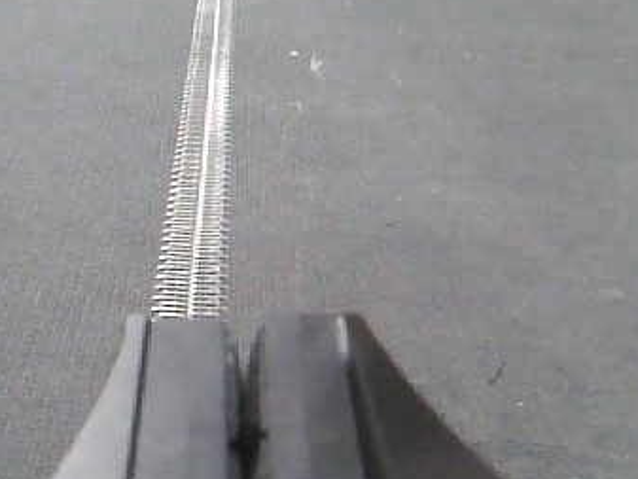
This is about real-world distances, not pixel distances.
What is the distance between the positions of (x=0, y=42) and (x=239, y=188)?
25.0cm

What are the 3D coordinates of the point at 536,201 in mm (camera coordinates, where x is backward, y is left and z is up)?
(-467, -105, 19)

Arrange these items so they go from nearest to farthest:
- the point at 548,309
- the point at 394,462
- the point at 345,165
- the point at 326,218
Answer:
1. the point at 394,462
2. the point at 548,309
3. the point at 326,218
4. the point at 345,165

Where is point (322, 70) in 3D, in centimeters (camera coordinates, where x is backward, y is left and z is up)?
(-59.2, -0.3, 10.7)

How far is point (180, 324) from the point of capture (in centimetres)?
10.8

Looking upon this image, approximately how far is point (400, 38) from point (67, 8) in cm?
24.5

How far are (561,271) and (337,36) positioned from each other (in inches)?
11.41

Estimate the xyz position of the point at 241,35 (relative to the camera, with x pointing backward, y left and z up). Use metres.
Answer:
(-0.637, 0.053, 0.141)

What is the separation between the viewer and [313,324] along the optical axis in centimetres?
11.2

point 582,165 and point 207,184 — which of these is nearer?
point 207,184

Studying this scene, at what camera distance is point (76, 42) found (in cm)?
60.8

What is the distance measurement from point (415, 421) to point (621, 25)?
0.666 m

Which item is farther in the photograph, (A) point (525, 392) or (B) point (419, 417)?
(A) point (525, 392)

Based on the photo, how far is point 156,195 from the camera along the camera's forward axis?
440 millimetres

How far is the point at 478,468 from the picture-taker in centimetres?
9.2

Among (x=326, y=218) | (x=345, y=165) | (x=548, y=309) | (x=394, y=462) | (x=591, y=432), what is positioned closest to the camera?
(x=394, y=462)

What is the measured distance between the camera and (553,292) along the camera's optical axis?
15.76 inches

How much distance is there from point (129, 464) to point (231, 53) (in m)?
0.541

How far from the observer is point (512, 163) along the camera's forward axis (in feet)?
1.636

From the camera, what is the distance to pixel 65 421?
0.309 meters

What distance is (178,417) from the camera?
93 mm

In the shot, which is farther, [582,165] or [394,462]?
[582,165]
